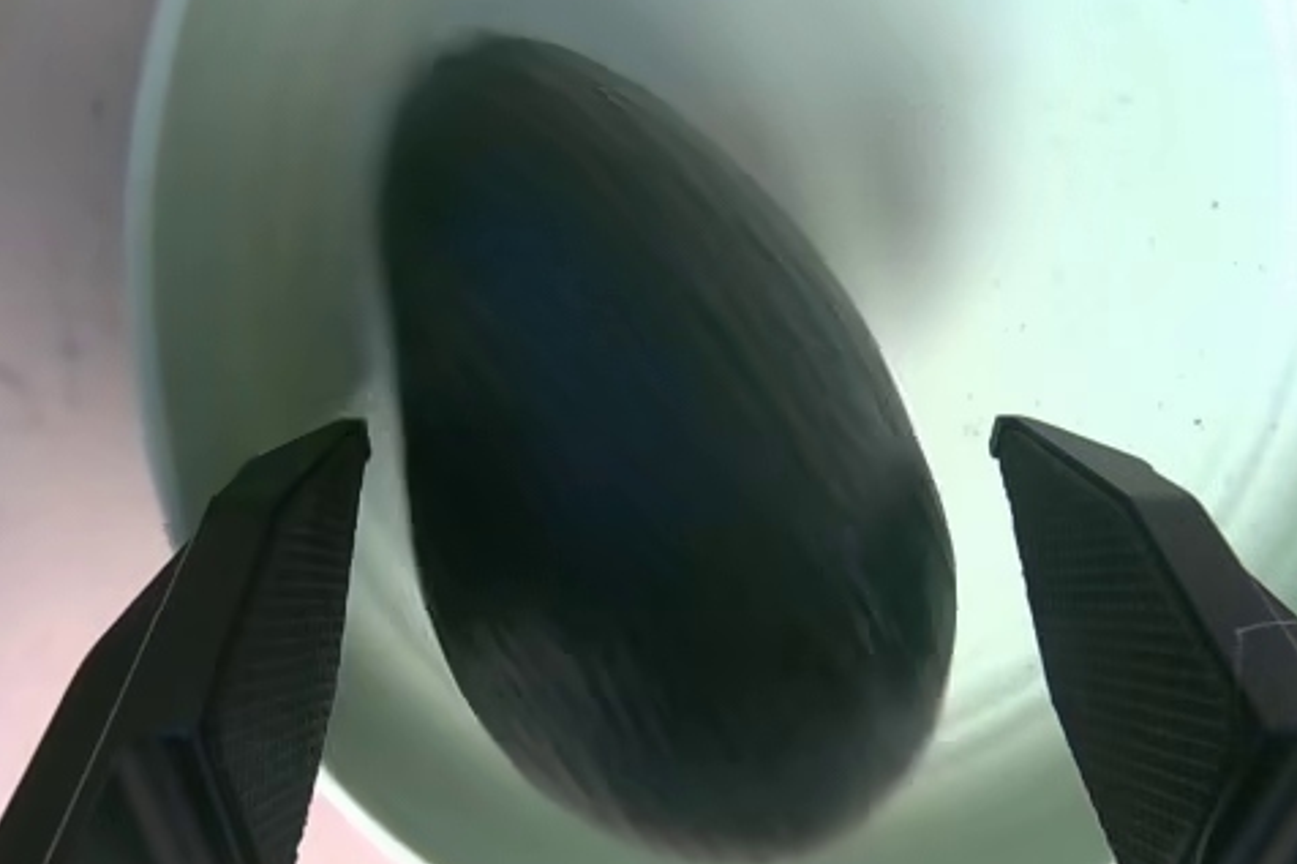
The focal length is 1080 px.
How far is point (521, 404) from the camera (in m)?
0.096
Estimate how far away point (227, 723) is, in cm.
8.0
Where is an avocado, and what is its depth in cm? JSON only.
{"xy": [666, 527], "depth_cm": 9.1}
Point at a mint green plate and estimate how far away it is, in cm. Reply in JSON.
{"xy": [1262, 66], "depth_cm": 14.6}
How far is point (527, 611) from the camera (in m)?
0.096
